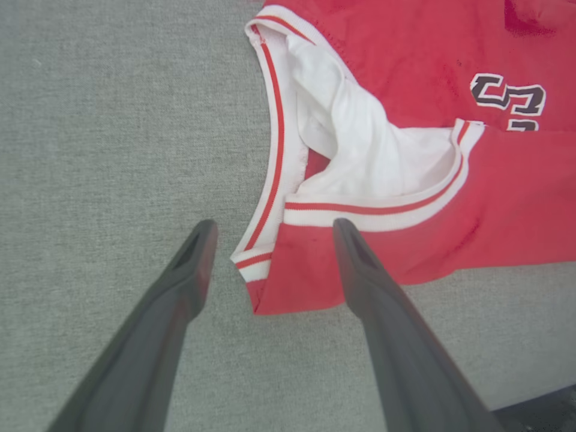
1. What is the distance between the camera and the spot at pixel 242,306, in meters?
I'd say 0.163 meters.
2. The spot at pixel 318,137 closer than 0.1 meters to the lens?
no
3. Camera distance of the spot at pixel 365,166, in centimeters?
15.2 centimeters from the camera.
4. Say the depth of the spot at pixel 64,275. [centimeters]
The spot at pixel 64,275 sits about 14.9 centimeters away.
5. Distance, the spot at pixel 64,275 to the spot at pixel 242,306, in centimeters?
The distance is about 9.3 centimeters.
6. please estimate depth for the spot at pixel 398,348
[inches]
It's about 2.5 inches away.
